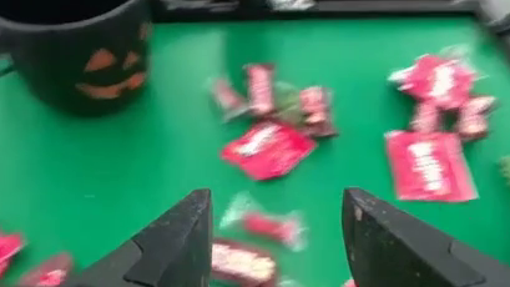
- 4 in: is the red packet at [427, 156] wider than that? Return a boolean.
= false
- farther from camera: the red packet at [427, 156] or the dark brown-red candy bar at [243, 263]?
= red packet
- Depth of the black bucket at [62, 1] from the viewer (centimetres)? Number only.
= 49.0
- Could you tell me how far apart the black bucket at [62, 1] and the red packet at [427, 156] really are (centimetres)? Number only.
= 46.0
